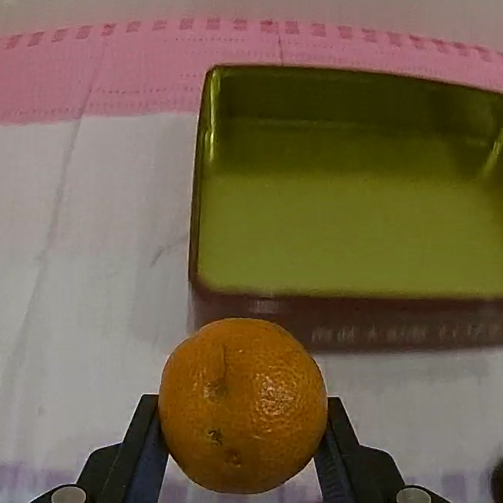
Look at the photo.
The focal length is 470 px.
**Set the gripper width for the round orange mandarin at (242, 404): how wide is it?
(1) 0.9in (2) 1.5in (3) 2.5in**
(2)

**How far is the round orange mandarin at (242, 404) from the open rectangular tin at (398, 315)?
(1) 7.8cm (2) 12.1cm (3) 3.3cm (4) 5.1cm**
(2)

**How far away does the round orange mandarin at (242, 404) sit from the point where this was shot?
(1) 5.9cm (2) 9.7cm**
(2)

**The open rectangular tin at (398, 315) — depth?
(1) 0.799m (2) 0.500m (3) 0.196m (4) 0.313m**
(3)

